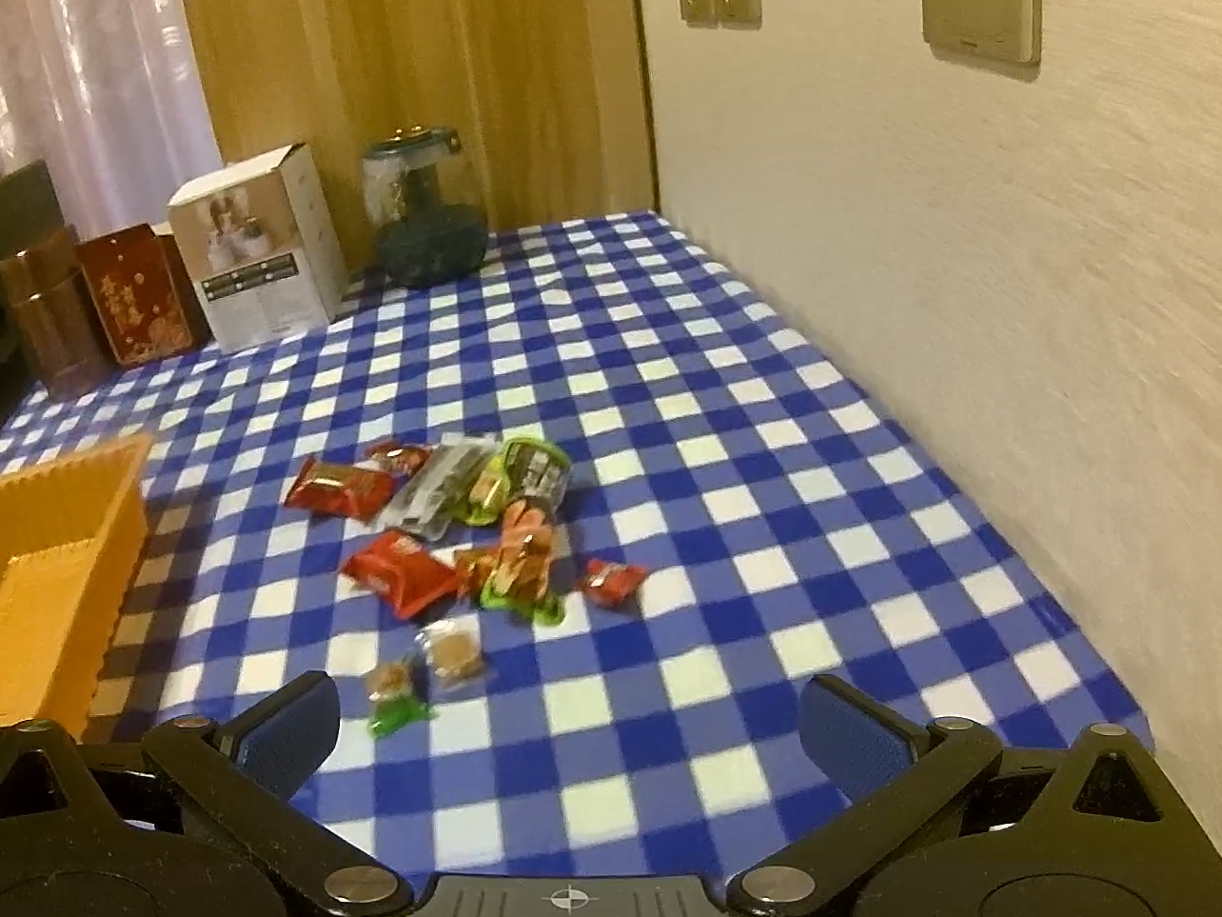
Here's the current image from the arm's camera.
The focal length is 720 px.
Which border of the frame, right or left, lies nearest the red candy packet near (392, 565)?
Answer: left
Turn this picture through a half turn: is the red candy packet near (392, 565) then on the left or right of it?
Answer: right
